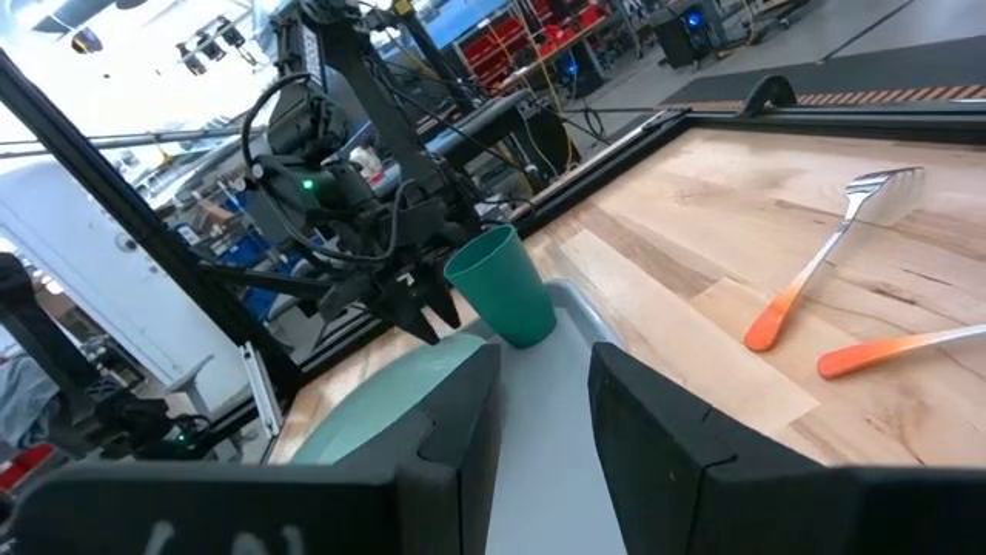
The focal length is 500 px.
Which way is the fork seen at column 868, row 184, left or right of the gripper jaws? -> I'd say right.
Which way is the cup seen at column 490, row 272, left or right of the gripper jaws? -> I'd say left.
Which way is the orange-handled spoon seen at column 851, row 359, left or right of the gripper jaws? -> I'd say right.
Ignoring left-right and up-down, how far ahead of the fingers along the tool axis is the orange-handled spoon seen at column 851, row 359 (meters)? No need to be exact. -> Approximately 0.14 m.
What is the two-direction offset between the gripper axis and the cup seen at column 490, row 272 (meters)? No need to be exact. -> Move the gripper 0.02 m left and 0.10 m down.
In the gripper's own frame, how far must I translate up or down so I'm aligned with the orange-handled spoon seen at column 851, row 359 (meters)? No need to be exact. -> Move the gripper 0.08 m down.
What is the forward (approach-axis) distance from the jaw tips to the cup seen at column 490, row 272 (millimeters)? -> About 328 mm along the axis.
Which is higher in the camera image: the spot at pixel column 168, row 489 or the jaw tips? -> In the camera image, the jaw tips appear higher than the spot at pixel column 168, row 489.
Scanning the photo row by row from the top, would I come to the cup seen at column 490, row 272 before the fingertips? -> Yes.
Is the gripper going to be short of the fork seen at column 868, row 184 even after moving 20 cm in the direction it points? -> yes
